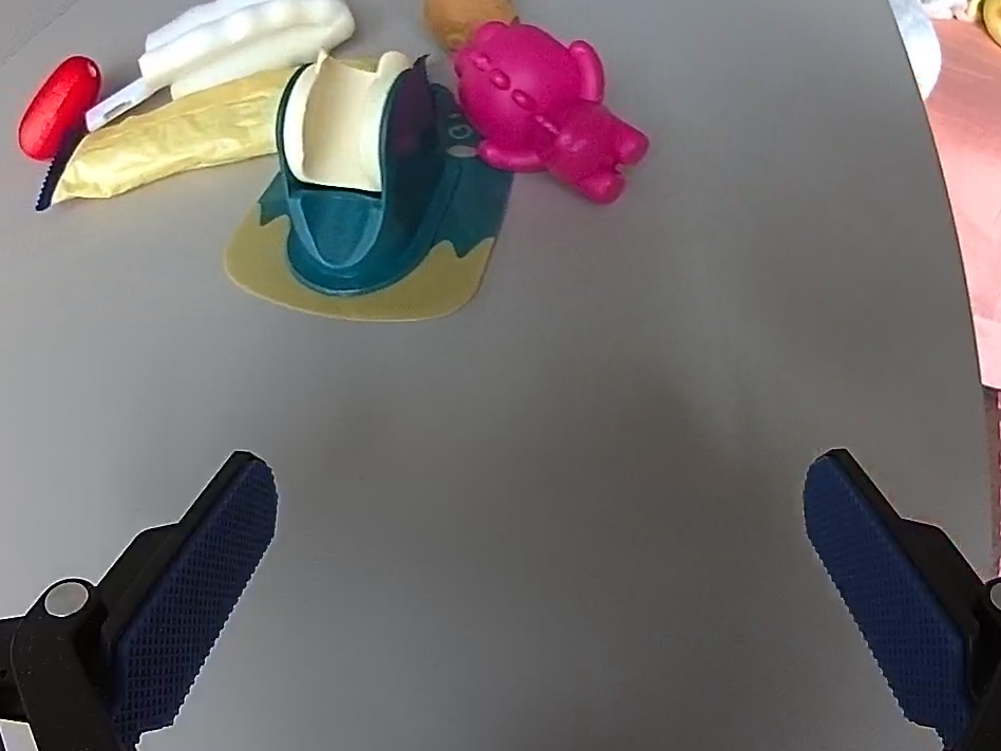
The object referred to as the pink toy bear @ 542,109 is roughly 60 mm long.
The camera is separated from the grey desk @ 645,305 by 172 mm.
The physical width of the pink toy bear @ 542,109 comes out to 42 mm.
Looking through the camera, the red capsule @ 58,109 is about 197 mm away.
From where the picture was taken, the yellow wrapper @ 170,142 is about 190 mm away.
